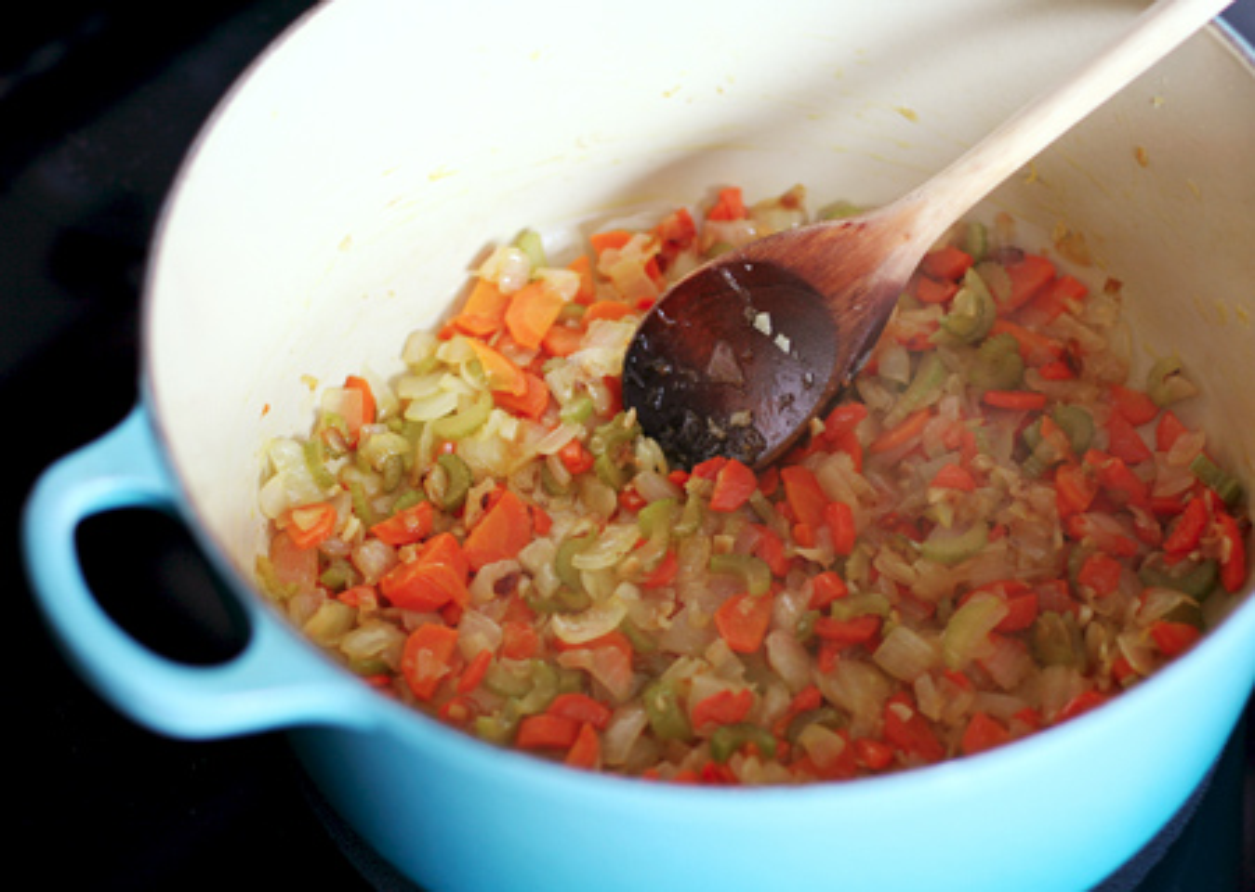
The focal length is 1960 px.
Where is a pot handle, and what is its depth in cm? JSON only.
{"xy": [132, 664], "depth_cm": 40.6}
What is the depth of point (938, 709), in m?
0.510
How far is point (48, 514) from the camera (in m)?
0.420
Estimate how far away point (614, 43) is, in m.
0.576
